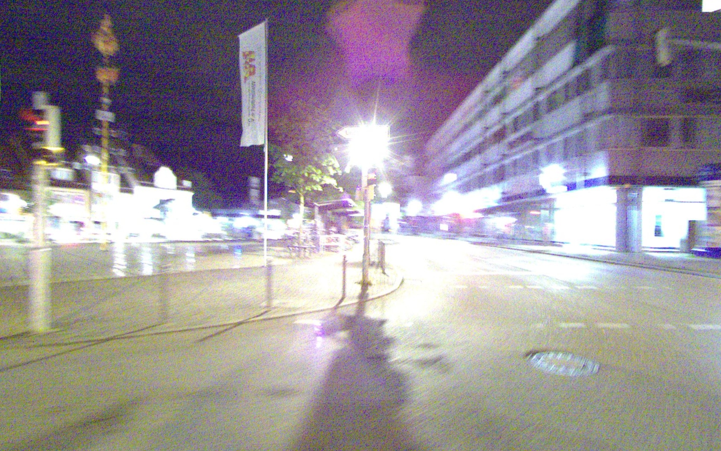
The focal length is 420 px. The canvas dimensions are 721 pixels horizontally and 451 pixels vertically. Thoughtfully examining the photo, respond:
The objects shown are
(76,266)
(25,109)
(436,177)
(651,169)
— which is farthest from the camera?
(436,177)

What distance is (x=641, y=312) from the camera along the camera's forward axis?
7.47m

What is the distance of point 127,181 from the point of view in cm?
5894

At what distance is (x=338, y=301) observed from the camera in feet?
27.1

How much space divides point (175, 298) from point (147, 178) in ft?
196

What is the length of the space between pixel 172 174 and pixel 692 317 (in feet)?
227

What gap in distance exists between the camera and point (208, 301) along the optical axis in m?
7.86

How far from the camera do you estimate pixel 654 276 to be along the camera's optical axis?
1204cm

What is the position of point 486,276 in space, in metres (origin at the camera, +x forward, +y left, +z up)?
(11.92, -3.50, -1.37)

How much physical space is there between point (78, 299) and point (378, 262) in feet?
30.1

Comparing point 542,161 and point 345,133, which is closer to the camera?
point 345,133

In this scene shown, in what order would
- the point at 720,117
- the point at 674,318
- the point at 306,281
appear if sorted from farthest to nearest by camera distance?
the point at 720,117 > the point at 306,281 > the point at 674,318

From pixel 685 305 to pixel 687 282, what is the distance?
3852 mm

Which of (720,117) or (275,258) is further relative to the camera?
(720,117)

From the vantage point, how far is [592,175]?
2382 cm

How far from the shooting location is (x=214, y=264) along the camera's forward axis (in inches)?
518

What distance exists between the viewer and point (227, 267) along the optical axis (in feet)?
40.4

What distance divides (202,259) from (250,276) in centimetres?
482

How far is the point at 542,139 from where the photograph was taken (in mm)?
31054

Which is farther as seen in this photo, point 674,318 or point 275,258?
point 275,258

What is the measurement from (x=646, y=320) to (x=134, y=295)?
9.05 metres

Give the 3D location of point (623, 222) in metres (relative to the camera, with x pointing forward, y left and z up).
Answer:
(23.86, -14.40, 0.17)

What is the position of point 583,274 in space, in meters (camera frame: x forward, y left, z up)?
(12.63, -6.51, -1.38)
